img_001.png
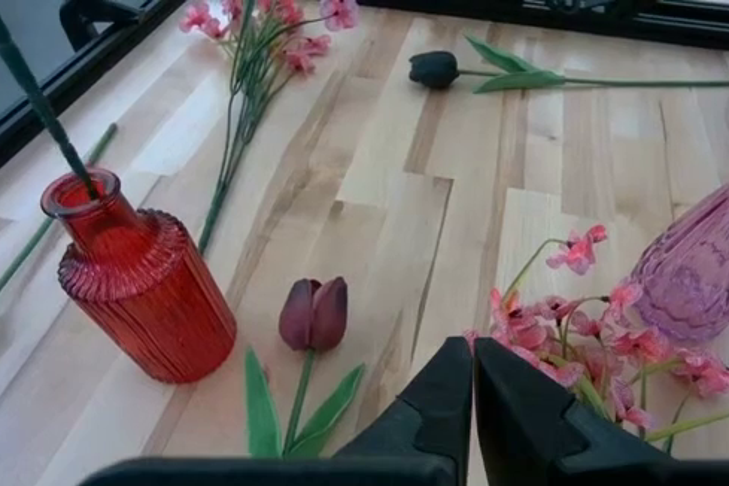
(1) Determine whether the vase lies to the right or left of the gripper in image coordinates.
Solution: Left
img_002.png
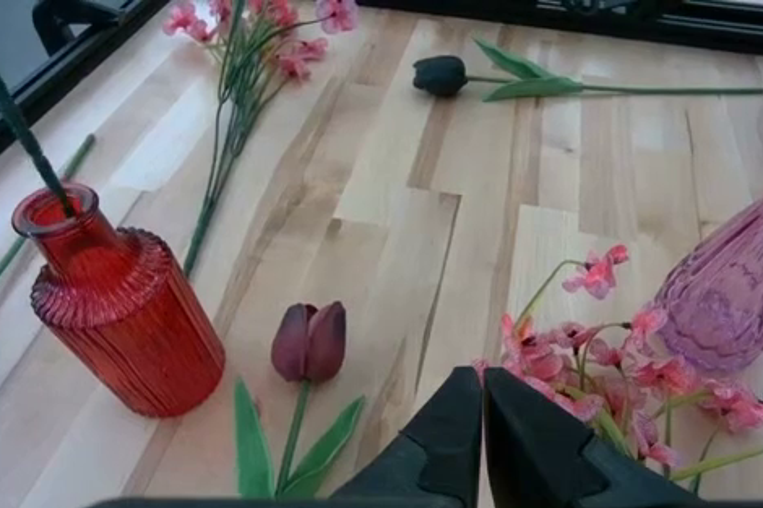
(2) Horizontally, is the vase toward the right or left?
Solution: Left
